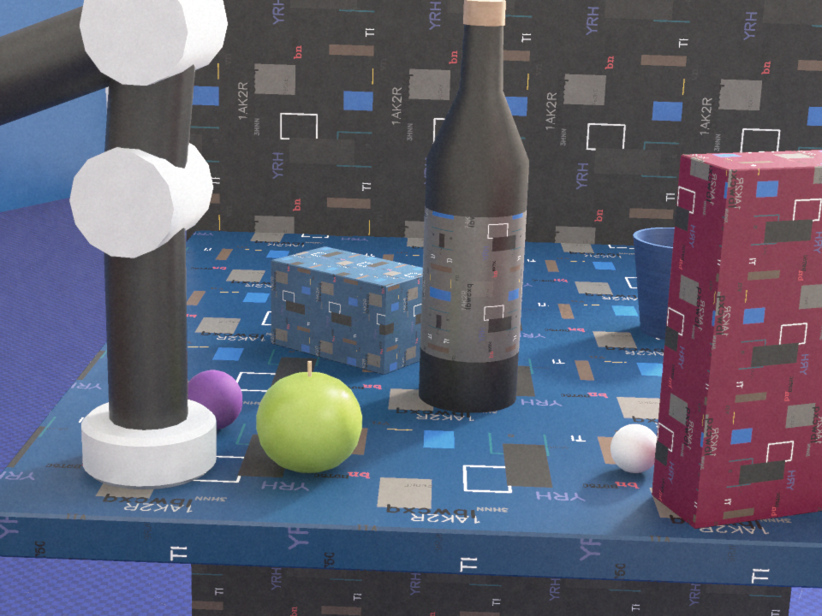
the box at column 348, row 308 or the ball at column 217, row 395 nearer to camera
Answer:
ball
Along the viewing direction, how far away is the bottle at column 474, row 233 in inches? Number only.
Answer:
38.7
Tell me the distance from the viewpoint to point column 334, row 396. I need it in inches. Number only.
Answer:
34.6
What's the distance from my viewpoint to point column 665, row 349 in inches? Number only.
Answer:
33.6
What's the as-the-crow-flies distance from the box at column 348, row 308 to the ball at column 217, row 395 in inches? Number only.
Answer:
7.5
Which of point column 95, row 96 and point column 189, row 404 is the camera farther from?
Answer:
point column 95, row 96
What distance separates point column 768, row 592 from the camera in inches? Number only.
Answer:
66.6
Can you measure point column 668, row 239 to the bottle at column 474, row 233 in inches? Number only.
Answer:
13.3
